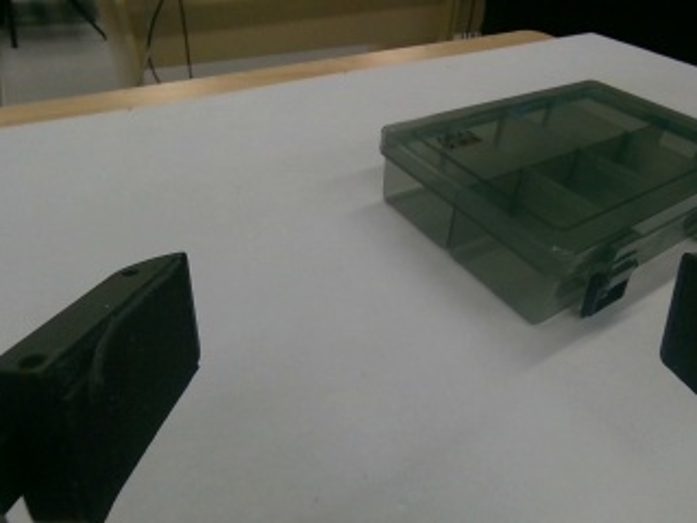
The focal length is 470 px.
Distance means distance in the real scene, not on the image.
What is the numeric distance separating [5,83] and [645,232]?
266.9 cm

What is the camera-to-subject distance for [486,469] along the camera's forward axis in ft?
0.540

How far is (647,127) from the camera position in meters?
0.297

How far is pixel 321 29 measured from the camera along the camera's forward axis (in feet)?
5.234

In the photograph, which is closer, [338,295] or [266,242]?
[338,295]

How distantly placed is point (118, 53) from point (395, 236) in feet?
5.601

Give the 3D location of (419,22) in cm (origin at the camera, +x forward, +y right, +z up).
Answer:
(173.3, 26.4, 88.4)

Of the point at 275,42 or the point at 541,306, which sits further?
the point at 275,42

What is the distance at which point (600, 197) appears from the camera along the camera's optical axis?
26.2cm

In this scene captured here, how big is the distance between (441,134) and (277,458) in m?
0.199

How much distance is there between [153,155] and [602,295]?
0.290m

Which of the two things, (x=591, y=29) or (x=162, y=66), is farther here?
(x=162, y=66)

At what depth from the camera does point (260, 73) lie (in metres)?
0.522

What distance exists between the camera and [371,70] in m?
0.478

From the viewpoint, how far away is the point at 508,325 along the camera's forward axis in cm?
21.6

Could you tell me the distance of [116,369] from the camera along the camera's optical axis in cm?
6.8

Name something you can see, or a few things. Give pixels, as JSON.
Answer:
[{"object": "box", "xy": [571, 186]}]

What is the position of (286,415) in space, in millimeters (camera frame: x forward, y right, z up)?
(181, -23, -58)
